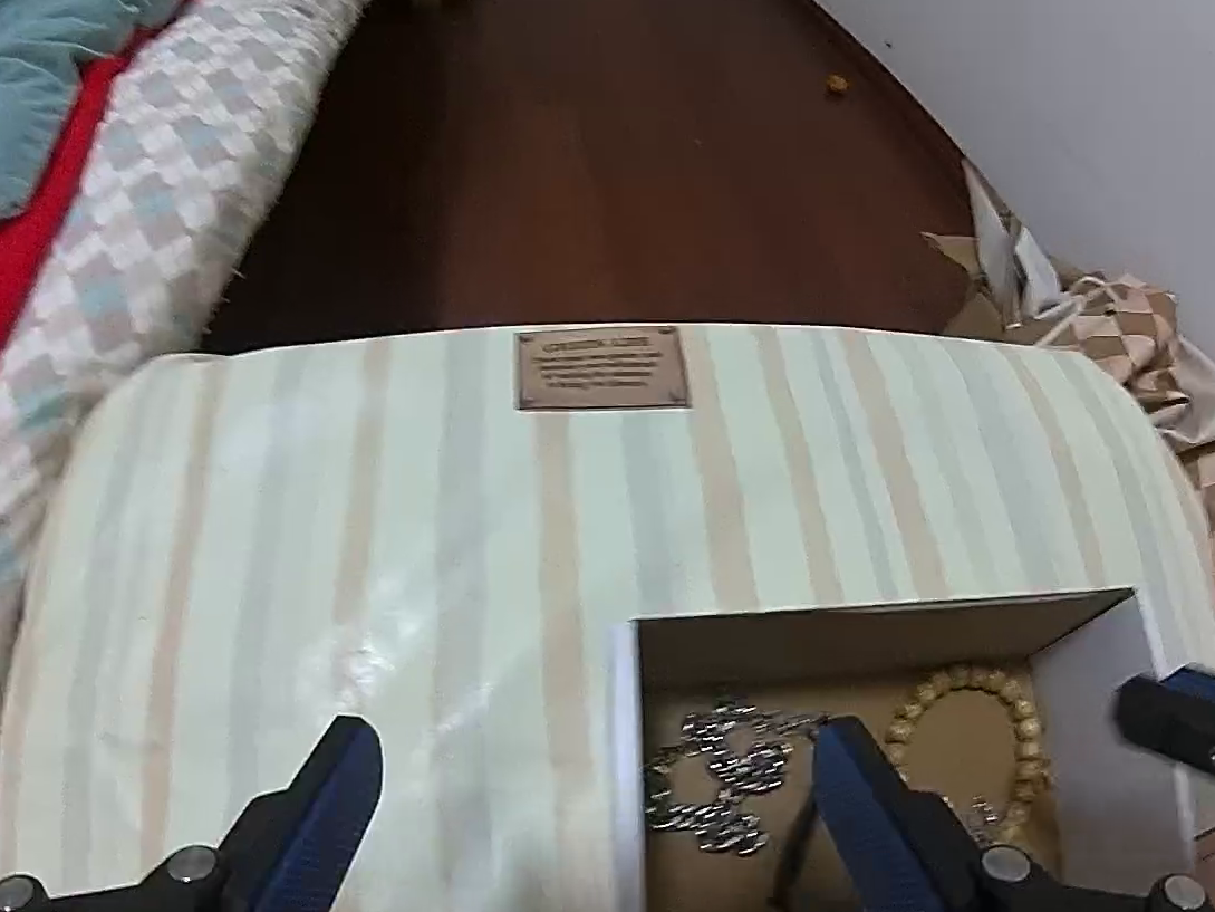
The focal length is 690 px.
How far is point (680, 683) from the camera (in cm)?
22.6
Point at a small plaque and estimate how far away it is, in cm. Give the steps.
Pixel: (608, 367)
Opposite edges: (517, 370), (684, 366)
Size in pixels = sqrt((684 - 517)^2 + (370 - 366)^2) = 167 px
Actual size: about 7.5 cm
Depth = focal length * actual size / size in pixels = 690 * 7.5 / 167 = 31.0 cm
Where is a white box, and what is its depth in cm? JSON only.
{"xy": [1122, 806], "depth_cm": 17.1}
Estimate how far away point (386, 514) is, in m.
0.264
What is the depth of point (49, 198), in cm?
32.4
